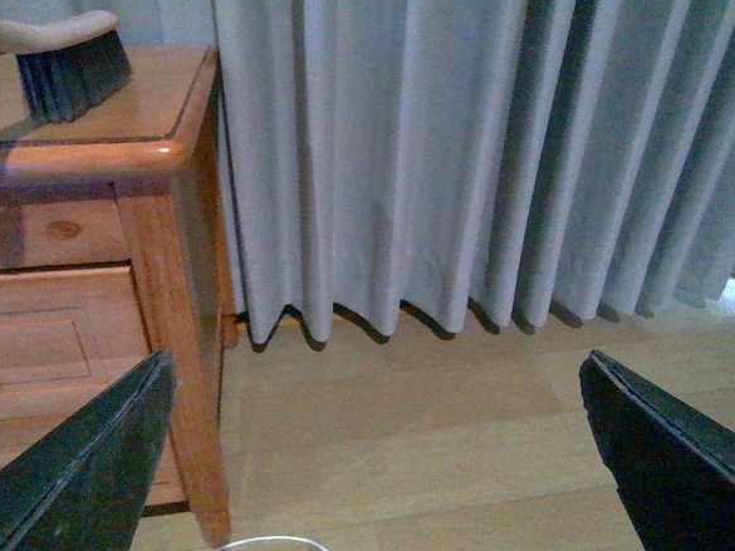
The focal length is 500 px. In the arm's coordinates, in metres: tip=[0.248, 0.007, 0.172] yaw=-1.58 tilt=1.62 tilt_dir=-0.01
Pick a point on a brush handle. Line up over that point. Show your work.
Brush handle: pixel (1, 38)
Going straight down, the gripper lands: below the image
Gap right in the image ≈ -0.224 m
Gap up in the image ≈ 0.271 m
Image right, in the arm's axes = (cos(yaw), sin(yaw)) = (cos(-1.58), sin(-1.58)) = (-0.009, -1.000)
Image up, in the arm's axes = (-sin(yaw), cos(yaw)) = (1.000, -0.009)
Move = gap right × image right + gap up × image up = -0.224 × (-0.009, -1.000) + 0.271 × (1.000, -0.009) = (0.273, 0.222) m
New position = tip + move = (0.248, 0.007) + (0.273, 0.222) = (0.521, 0.229) m
Length of the move = √(0.273² + 0.222²) = 0.352 m
Already lined up (within 0.02 m)? 0.352 ≥ 0.02, so no
